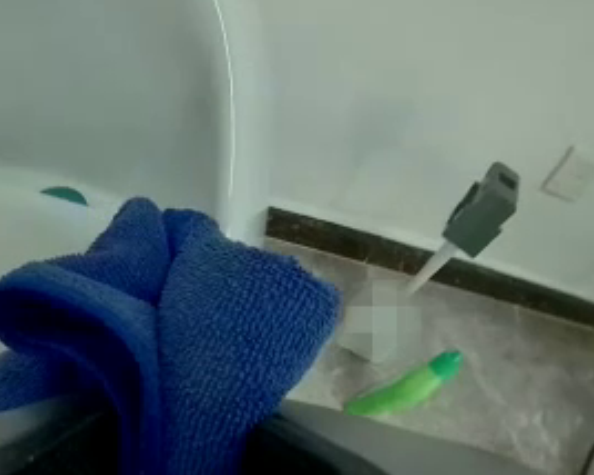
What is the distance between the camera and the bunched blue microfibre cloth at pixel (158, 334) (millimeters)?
83 mm
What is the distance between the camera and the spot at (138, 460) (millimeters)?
71 mm
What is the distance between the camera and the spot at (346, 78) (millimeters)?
480 mm
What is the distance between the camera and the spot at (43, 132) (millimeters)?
169 mm
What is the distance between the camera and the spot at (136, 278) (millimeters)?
92 mm
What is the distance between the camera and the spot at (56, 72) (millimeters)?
149 mm
